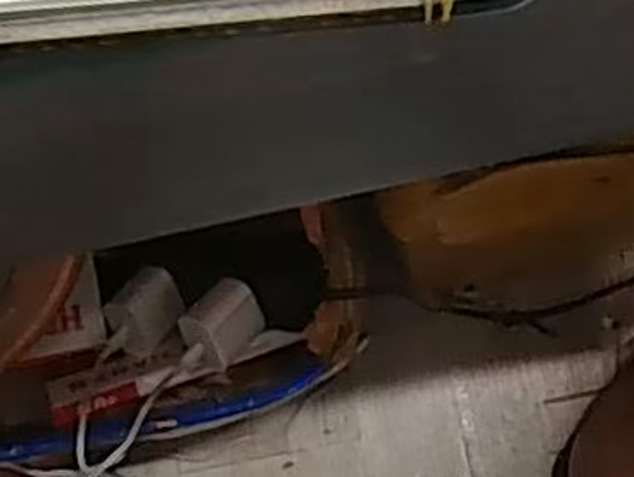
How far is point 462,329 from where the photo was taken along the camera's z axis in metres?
0.878

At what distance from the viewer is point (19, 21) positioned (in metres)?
0.147

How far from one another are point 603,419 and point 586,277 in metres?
0.152

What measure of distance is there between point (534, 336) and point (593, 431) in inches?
4.93

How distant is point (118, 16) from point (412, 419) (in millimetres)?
751

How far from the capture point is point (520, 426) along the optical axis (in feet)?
2.812

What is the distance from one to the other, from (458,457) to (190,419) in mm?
285

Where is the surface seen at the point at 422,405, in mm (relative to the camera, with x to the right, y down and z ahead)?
(89, 138, 868)

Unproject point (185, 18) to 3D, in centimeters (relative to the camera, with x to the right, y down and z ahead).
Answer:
(-1.8, -3.0, 14.6)

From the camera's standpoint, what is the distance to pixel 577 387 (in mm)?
859

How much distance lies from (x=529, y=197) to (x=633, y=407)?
0.609 ft

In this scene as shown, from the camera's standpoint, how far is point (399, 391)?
34.32 inches

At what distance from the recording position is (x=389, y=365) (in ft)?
2.874

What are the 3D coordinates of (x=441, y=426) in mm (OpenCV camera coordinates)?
(104, 155, 863)

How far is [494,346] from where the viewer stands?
2.872ft

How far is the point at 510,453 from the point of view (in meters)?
0.855

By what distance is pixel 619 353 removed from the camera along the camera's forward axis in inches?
33.91
